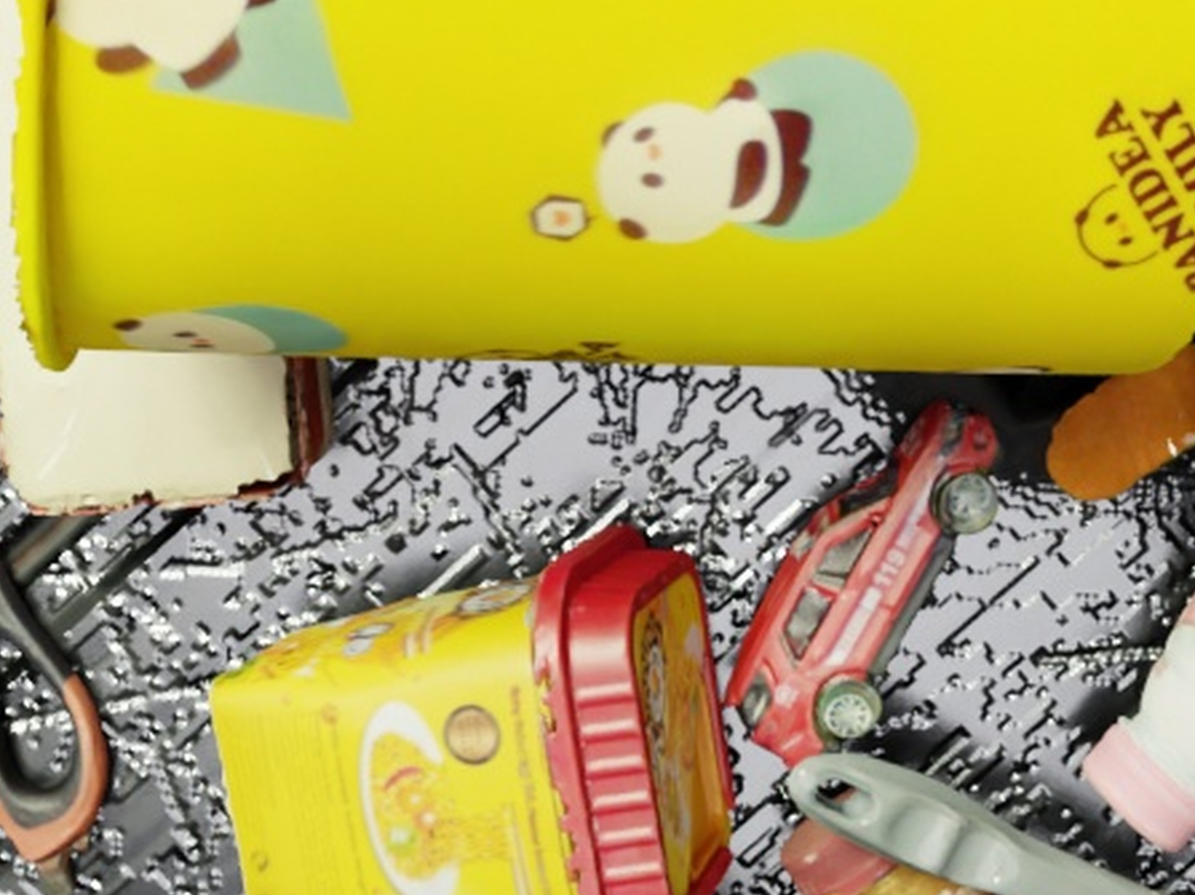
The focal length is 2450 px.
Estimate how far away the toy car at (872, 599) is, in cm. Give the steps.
Edge pixels: (961, 409), (766, 750)
Physical size ~ 11.6 cm
Size in pixels = sqrt((961 - 766)**2 + (750 - 409)**2) = 393 px
Distance = focal length * physical size / size in pixels = 2450 * 11.6 / 393 = 72.3 cm
